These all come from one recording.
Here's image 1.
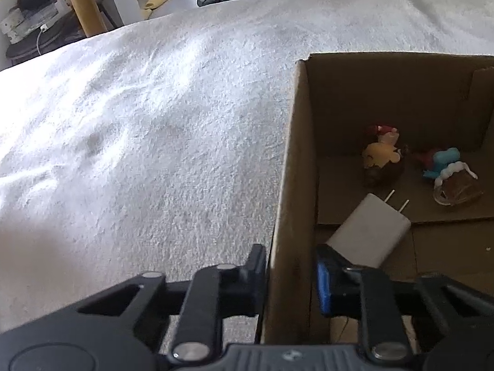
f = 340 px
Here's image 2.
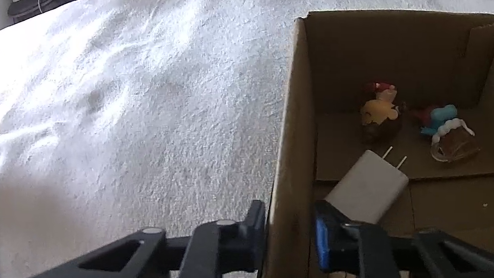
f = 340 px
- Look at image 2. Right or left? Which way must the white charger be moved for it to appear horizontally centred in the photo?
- left
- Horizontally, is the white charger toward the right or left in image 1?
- right
